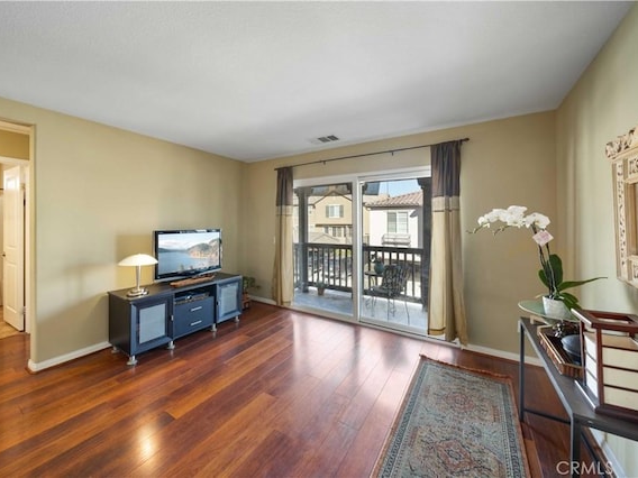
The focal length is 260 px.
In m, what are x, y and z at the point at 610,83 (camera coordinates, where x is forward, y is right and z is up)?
(1.59, 1.69, 0.90)

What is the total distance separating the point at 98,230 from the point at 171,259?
78cm

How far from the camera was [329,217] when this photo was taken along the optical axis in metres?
3.98

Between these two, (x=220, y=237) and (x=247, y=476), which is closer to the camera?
(x=247, y=476)

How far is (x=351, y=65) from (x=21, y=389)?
3.60 metres

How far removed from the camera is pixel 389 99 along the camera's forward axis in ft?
7.68

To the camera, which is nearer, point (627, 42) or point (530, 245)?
point (627, 42)

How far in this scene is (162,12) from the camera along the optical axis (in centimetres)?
134

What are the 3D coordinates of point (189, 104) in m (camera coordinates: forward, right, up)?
(2.41, -1.21, 1.24)

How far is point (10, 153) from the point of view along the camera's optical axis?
294 cm

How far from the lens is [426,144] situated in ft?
10.1

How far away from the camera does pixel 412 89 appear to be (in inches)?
85.3

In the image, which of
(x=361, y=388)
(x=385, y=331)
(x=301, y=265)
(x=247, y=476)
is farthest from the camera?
(x=301, y=265)

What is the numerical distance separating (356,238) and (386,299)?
3.07 ft

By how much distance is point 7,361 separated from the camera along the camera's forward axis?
248cm

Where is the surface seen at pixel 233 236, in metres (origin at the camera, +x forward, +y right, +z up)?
(4.43, -1.47, 0.04)

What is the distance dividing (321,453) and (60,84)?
3.25 meters

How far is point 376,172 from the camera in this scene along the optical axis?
3.40m

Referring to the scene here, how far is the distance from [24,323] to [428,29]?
201 inches

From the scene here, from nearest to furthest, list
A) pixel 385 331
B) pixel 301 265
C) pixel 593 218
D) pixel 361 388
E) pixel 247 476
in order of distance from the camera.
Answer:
pixel 247 476, pixel 593 218, pixel 361 388, pixel 385 331, pixel 301 265

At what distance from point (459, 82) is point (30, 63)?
3.06 metres

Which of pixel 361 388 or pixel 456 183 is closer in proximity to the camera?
pixel 361 388

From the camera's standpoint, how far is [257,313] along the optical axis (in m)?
3.98
